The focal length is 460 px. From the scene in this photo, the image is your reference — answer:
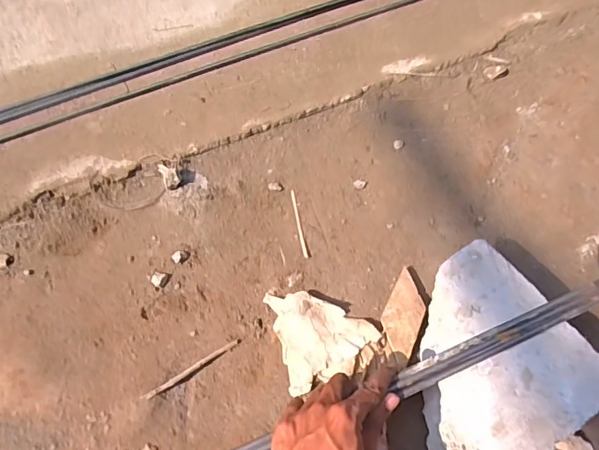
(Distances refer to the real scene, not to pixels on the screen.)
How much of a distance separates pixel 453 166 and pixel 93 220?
51.5 cm

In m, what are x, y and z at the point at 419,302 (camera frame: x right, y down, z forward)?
(0.142, 0.092, 0.542)

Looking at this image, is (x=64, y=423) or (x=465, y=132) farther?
(x=465, y=132)

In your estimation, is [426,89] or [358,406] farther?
[426,89]

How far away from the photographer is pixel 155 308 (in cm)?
57.0

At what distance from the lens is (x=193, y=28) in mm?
782

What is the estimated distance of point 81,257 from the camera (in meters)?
0.61

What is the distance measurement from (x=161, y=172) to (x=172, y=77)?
17.6 centimetres

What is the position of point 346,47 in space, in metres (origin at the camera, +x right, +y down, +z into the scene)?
(0.077, -0.291, 0.750)

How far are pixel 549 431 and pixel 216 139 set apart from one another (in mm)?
540

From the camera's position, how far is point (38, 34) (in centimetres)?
79.8

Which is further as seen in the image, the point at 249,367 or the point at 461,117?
the point at 461,117

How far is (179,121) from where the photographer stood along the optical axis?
0.69m

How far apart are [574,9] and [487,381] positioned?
0.70 metres

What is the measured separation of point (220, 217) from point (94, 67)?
35.8 centimetres

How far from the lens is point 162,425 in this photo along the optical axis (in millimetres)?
493

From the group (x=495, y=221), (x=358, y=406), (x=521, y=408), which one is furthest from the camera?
(x=495, y=221)

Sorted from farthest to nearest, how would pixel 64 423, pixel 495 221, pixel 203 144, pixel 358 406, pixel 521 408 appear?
pixel 203 144 > pixel 495 221 > pixel 64 423 > pixel 521 408 > pixel 358 406

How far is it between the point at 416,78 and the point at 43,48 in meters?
0.63

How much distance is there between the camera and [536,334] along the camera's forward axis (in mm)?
456

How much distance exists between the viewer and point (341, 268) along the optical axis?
58.4cm

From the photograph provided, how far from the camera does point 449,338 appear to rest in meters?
0.49

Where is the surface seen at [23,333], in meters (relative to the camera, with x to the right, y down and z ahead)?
(-0.330, 0.129, 0.546)
